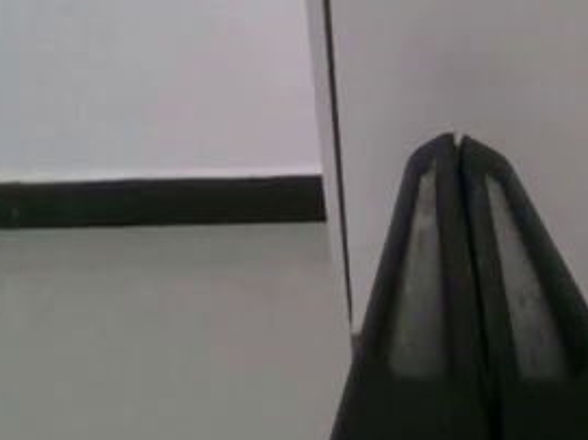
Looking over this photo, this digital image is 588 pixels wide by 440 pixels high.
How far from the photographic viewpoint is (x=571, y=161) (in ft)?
1.411

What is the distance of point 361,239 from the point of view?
48.2 centimetres

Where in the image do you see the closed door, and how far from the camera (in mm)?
(552, 31), 366 mm

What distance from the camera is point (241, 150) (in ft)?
2.574

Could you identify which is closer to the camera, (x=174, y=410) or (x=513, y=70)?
(x=513, y=70)

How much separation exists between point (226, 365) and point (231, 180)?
0.202m

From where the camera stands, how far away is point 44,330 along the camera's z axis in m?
0.783

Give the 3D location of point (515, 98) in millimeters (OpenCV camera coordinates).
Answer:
(128, -71, 398)

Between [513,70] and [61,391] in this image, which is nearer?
[513,70]

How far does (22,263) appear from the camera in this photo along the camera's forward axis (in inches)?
33.32

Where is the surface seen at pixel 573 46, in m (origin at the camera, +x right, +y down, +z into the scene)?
(0.154, -0.096, 0.372)

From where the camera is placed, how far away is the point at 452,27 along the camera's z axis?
1.208ft

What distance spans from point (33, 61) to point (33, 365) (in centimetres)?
30.0

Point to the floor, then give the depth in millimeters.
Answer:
[33, 378], 747 millimeters

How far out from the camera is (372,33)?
0.372 meters

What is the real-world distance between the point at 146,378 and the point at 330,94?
0.432m

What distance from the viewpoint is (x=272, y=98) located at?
734 millimetres

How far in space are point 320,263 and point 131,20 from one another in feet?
1.035
